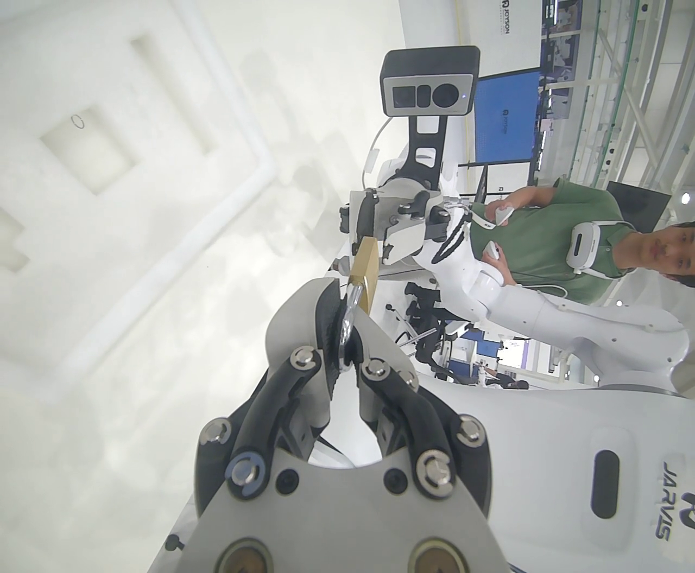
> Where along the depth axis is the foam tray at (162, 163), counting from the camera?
around 21.2 centimeters
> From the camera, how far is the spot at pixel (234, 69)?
around 27.8 centimeters
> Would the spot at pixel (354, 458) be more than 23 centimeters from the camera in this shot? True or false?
true
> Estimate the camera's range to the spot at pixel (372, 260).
around 14.8 centimeters
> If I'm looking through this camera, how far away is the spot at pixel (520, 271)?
around 90.7 centimeters
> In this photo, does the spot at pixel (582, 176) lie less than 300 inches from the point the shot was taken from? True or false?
true
